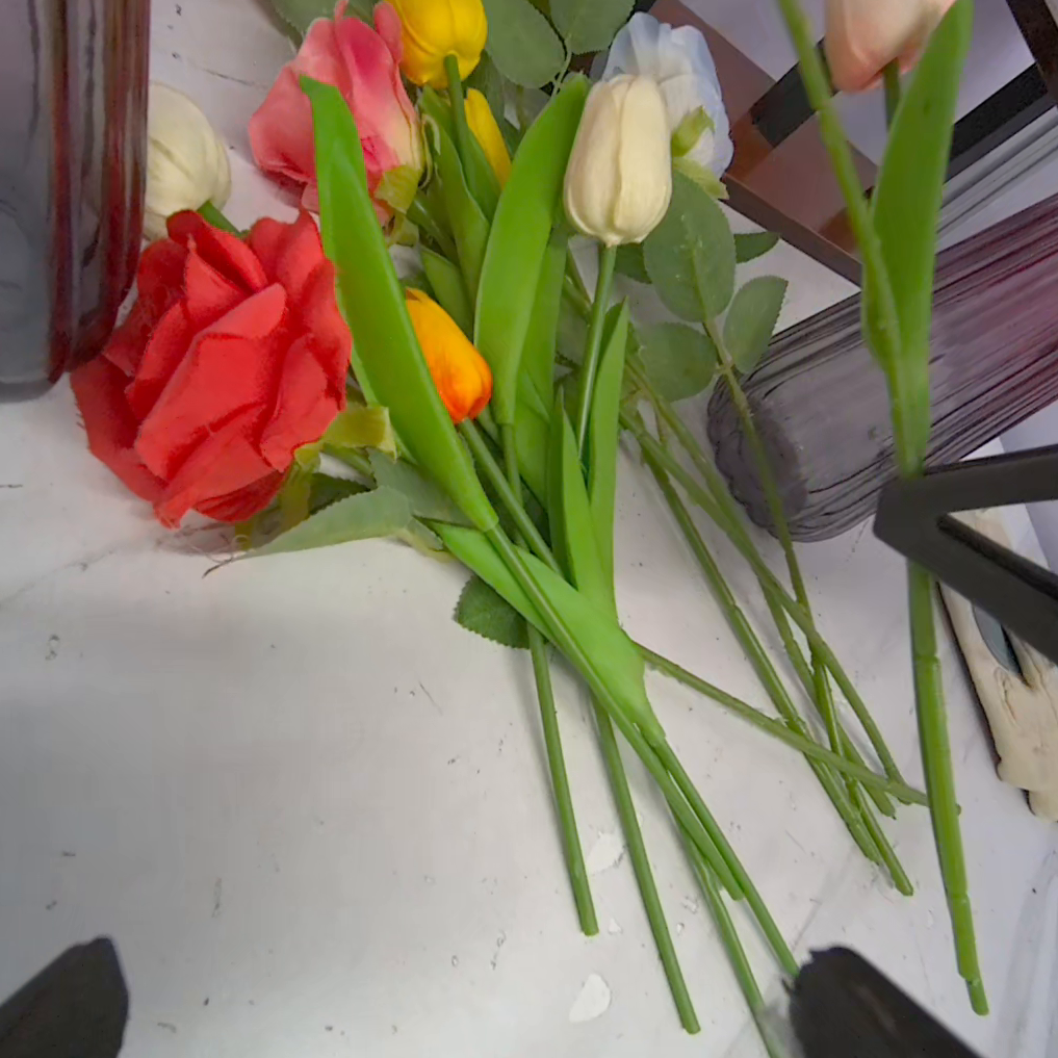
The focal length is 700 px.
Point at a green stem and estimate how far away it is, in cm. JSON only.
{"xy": [605, 730], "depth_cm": 25.6}
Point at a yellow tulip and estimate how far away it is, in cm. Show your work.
Pixel: (460, 370)
Edges: (424, 293), (479, 413)
Size in pixels = sqrt((479 - 424)**2 + (413 - 293)**2) = 132 px
True size ~ 4.0 cm
Depth = focal length * true size / size in pixels = 700 * 4.0 / 132 = 21.2 cm
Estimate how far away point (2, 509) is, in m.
0.172
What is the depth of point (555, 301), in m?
0.264
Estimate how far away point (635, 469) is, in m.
0.323
